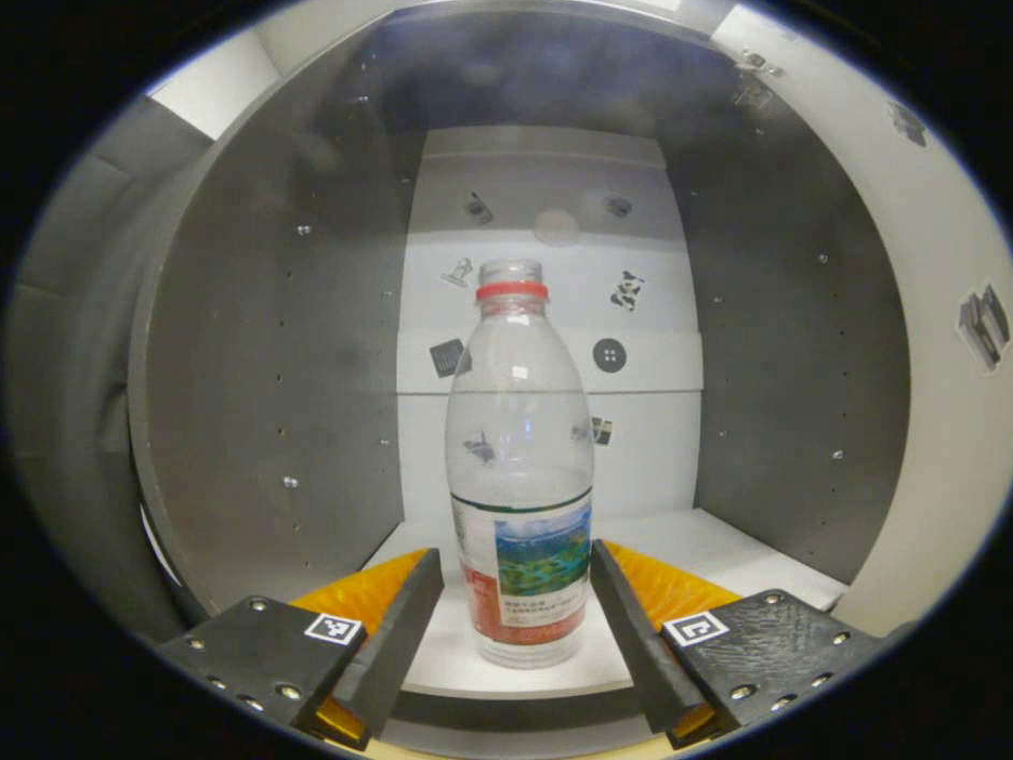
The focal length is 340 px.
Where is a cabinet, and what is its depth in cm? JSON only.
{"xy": [279, 338], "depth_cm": 16.5}
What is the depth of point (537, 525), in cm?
11.9
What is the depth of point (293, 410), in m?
0.18
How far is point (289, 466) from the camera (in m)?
0.17
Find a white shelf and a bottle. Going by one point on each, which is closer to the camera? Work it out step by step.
White shelf: at (691, 544), depth ≈ 27.7 cm
Bottle: at (520, 468), depth ≈ 12.3 cm
Comparison: 12.3 < 27.7
Closer to the camera: bottle
